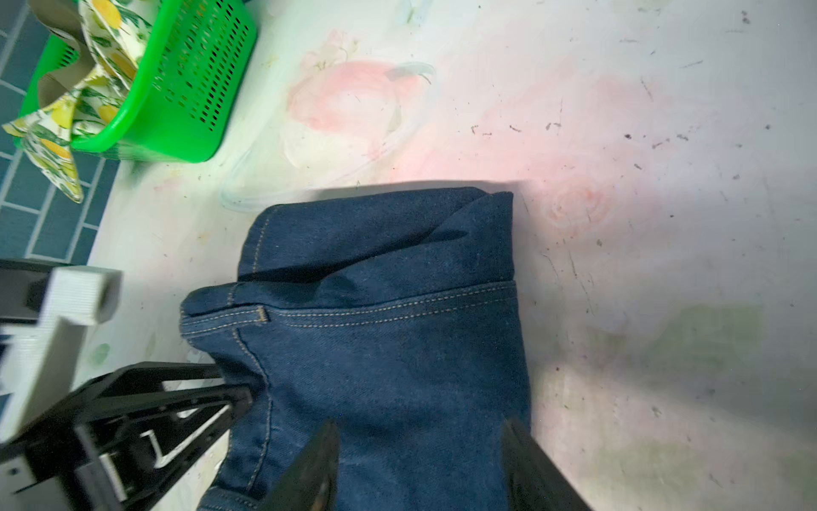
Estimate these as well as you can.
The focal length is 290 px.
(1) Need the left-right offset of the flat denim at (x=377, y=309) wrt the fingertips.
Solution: 2 cm to the left.
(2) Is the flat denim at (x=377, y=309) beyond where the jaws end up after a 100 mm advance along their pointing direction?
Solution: No.
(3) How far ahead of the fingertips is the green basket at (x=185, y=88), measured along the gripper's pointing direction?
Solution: 29 cm.
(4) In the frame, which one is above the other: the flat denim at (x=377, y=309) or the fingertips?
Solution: The flat denim at (x=377, y=309).
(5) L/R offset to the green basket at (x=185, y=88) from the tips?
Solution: 25 cm to the left.
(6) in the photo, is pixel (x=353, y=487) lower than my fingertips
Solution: Yes.
